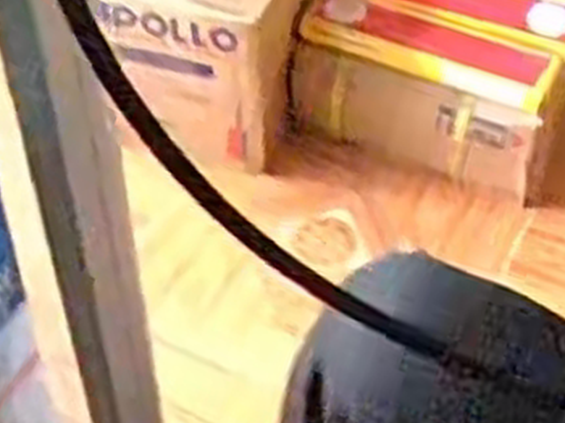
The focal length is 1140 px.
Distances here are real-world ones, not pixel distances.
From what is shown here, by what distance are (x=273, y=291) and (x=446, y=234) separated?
24.3 centimetres

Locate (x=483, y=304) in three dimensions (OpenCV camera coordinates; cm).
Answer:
(9.7, 4.4, 55.4)

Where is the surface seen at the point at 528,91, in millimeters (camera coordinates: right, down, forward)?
(277, -135, 1275)

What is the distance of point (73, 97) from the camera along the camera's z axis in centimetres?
41.1

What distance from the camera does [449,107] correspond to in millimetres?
1337

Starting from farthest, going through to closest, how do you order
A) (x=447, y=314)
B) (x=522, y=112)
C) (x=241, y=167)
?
(x=241, y=167) > (x=522, y=112) > (x=447, y=314)

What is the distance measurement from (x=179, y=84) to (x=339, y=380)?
85.1 cm

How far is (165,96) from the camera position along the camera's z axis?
54.08 inches

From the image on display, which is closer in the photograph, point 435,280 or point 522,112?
point 435,280

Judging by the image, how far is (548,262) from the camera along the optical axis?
1.347 meters

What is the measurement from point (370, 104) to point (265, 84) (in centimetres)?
12.9

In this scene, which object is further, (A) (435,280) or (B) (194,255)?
(B) (194,255)

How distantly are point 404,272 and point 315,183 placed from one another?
0.882 meters

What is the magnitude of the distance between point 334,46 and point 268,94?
101 mm

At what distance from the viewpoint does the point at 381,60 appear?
1.340 m

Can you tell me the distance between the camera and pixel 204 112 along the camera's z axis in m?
1.394

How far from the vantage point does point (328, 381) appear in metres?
0.566

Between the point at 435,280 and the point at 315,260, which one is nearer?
the point at 435,280

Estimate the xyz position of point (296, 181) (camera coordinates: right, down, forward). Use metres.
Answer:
(0.017, -0.038, 1.435)

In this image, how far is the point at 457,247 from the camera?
141.4 centimetres

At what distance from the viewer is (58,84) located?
40.2 cm

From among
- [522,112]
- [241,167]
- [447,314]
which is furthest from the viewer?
[241,167]
